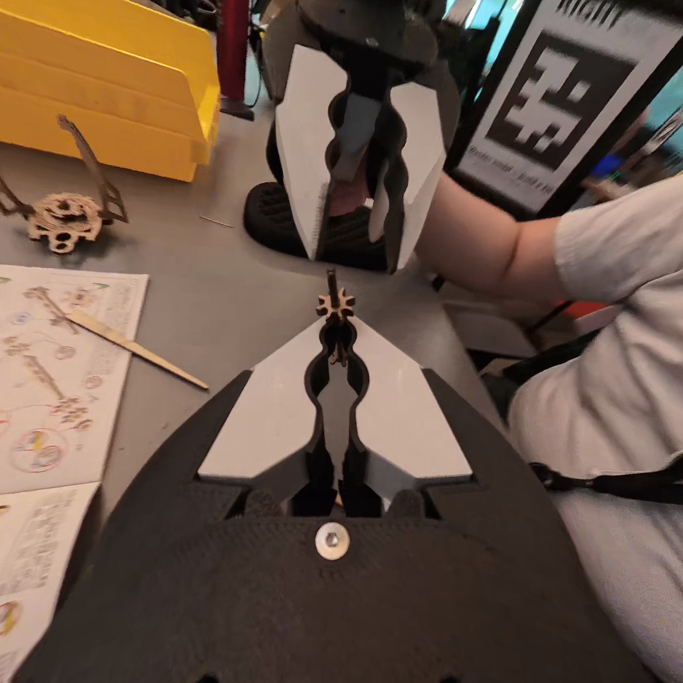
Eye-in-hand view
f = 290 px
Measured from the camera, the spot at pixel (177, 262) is 9.8 in away.
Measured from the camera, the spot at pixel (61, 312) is 7.5 in away.
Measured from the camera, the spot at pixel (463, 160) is 24.3 in away.
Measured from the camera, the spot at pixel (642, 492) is 9.6 in away.
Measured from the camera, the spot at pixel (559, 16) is 17.3 in away.
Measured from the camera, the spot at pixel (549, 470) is 12.1 in away.
